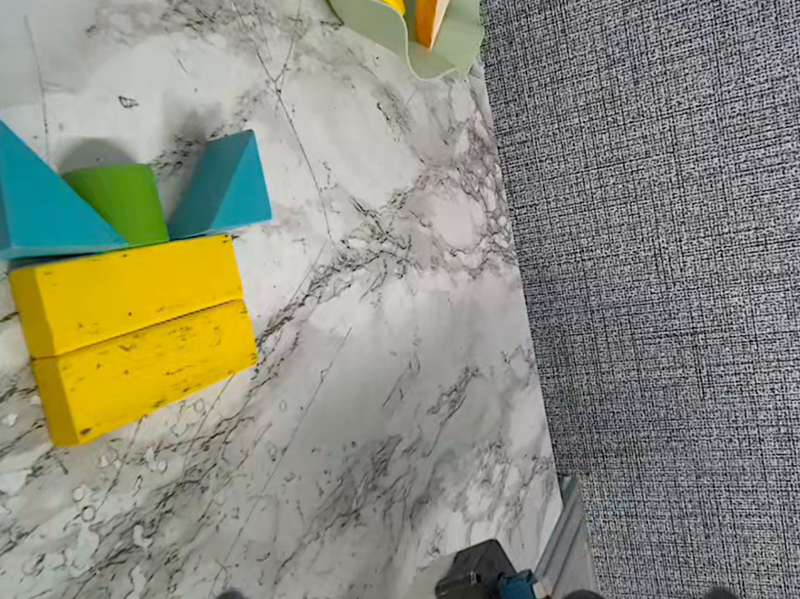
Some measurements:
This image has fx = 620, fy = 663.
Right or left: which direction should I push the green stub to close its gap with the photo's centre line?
Right
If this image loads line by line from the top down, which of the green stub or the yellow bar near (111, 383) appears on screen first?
The green stub
